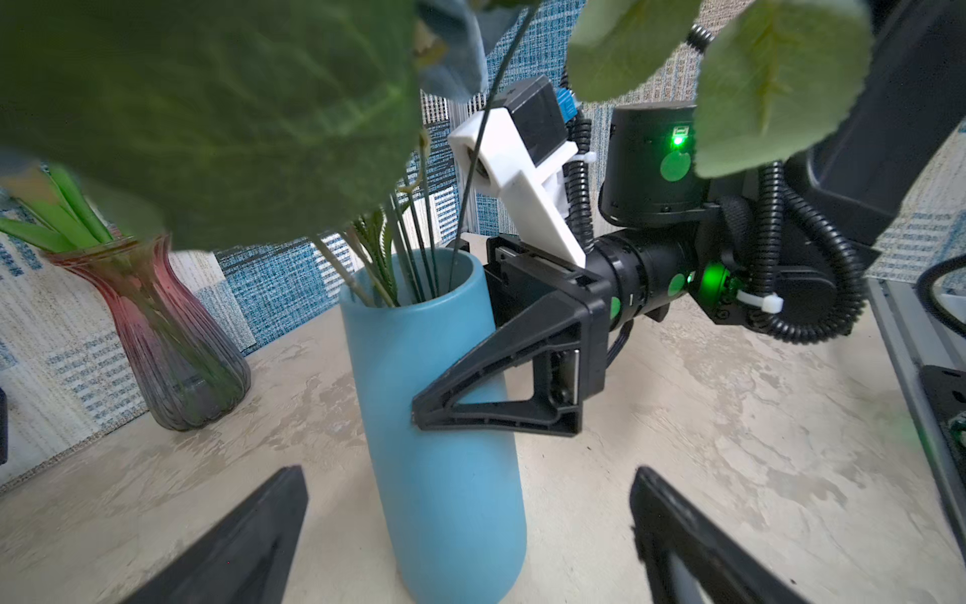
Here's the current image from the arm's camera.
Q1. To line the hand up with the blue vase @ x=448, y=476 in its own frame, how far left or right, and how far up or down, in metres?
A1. It's 0.007 m left and 0.069 m down in the gripper's frame.

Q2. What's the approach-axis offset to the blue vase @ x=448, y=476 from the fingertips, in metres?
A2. About 0.053 m, forward only.

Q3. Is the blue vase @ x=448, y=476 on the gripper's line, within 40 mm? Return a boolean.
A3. False

